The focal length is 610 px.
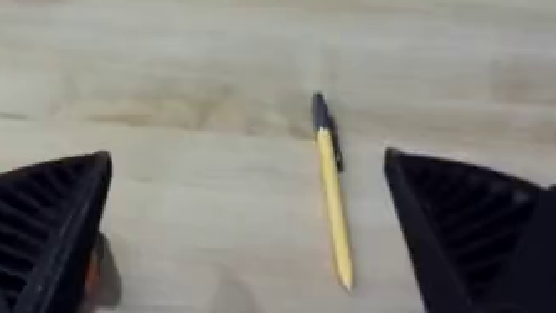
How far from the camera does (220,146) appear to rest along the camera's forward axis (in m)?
0.446

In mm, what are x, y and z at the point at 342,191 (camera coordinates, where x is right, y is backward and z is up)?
(44, -429, -24)

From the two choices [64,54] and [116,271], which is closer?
[116,271]

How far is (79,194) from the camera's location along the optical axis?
15.8 centimetres

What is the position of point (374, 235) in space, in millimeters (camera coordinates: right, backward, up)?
(63, -413, -51)

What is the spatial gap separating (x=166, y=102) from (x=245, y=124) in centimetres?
6.4

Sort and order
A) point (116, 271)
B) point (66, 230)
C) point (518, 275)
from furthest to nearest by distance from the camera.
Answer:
1. point (116, 271)
2. point (66, 230)
3. point (518, 275)

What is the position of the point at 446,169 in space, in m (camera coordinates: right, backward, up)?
(0.044, -0.164, -0.003)

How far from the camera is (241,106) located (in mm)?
464

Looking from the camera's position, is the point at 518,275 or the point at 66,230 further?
the point at 66,230

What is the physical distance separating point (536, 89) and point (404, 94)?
0.324 feet

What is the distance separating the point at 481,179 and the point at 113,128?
0.346 meters

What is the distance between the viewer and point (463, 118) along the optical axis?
0.459 metres

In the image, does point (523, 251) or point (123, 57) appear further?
point (123, 57)

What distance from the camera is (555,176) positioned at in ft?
1.426

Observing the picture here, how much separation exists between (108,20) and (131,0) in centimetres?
2.9

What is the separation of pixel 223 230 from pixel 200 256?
2.4cm

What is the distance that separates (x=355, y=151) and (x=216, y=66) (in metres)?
0.131

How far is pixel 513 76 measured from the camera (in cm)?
47.8

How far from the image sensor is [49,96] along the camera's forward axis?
18.46 inches

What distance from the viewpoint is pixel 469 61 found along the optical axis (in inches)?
19.13

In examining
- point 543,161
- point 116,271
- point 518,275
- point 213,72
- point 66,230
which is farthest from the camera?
point 213,72

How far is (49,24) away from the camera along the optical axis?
1.663ft
